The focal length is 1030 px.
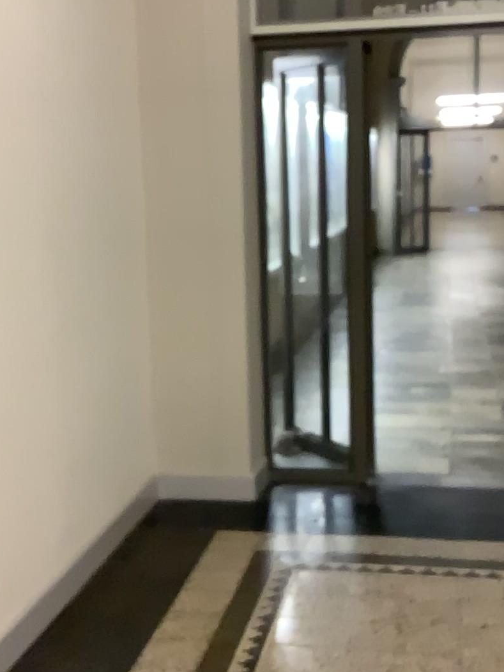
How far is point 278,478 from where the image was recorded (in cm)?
492

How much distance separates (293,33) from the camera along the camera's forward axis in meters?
4.71

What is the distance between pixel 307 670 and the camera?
3.18 meters

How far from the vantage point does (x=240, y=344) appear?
15.3 feet

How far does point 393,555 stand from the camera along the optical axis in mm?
4062

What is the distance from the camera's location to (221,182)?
4.57m

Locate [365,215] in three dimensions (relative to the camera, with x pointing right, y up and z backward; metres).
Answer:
(0.54, 0.57, -4.85)

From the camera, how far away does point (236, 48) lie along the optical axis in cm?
447

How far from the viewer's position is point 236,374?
470 centimetres

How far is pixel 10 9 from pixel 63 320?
114cm

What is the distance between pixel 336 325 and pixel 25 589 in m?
2.09

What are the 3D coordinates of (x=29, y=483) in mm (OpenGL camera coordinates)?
(-753, -500, -3521)

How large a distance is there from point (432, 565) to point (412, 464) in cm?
98

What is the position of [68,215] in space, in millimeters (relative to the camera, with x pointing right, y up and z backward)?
(-695, 456, -3886)

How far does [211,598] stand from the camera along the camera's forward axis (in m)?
3.73
